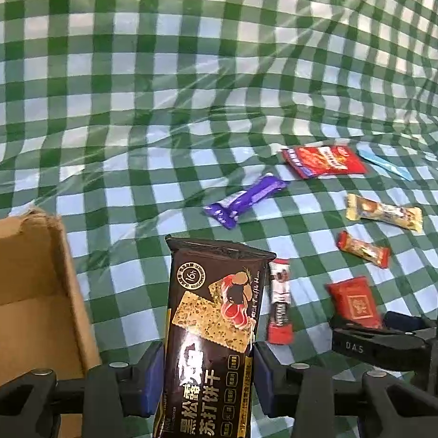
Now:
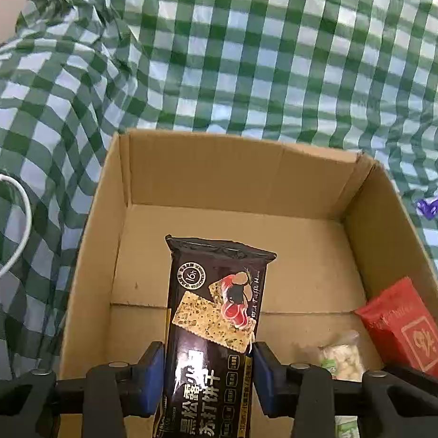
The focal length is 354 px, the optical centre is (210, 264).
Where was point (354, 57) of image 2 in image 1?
[103, 31]
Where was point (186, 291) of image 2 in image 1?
moved
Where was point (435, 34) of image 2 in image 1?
out of view
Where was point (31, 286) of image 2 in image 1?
out of view
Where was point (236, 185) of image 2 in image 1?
out of view
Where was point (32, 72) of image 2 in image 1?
out of view
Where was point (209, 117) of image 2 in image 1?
out of view
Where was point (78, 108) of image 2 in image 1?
out of view
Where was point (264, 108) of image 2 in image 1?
[3, 137]
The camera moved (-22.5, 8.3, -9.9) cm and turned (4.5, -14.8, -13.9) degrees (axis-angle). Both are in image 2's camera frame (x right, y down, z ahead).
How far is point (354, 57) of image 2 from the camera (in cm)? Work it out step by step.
Same point in image 1: (103, 31)
Lens distortion: too large to triangulate
Depth ~ 51.7 cm
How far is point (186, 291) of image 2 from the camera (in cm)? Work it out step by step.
Same point in image 1: it moved, so can't triangulate
Depth ~ 15.3 cm
